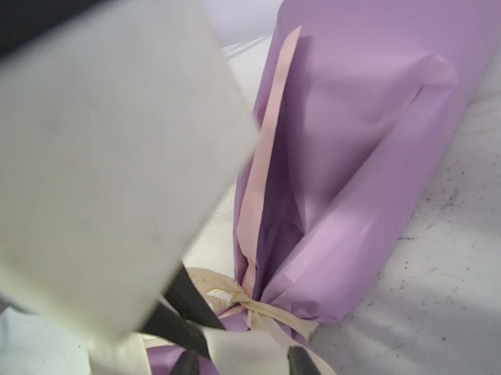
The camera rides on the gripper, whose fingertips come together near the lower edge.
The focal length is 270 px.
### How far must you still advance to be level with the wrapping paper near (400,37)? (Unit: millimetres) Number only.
106

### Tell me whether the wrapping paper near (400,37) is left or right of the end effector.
right

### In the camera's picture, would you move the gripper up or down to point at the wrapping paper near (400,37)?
up

